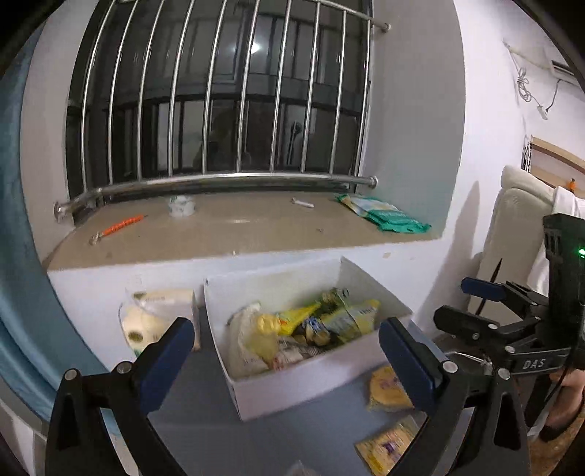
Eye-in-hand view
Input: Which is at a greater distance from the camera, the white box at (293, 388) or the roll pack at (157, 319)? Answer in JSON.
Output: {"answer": "roll pack"}
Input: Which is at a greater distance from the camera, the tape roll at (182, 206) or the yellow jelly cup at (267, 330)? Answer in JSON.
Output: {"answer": "tape roll"}
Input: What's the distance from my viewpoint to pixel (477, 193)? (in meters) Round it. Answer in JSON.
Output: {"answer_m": 0.62}
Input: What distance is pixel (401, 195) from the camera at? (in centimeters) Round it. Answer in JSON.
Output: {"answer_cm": 81}
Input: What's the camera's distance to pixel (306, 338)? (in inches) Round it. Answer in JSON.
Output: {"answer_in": 14}
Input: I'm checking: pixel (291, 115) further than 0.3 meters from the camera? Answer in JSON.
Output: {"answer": true}
